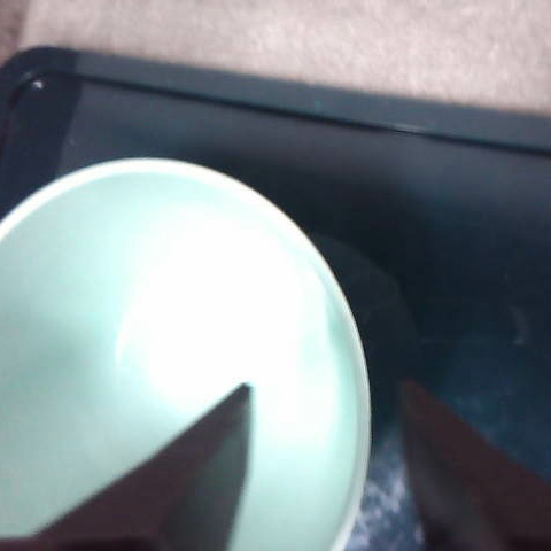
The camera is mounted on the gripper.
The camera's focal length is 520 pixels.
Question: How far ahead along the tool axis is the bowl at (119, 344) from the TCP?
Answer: Still 54 millimeters.

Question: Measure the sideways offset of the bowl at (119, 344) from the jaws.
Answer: Estimate: 71 millimeters left.

